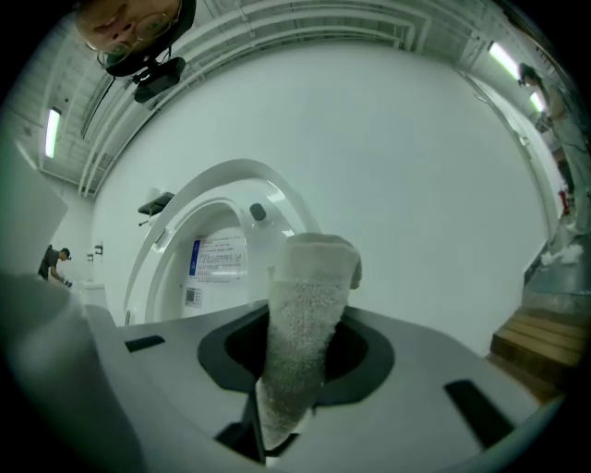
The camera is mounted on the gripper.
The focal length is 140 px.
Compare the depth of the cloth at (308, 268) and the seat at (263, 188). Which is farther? the seat
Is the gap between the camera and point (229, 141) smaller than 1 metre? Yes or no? yes
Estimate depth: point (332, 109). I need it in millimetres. approx. 444 millimetres
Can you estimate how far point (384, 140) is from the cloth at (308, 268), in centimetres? approx. 55.7 centimetres
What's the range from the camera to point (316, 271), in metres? approx. 0.074 metres
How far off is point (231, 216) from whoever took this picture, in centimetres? approx. 27.3 centimetres
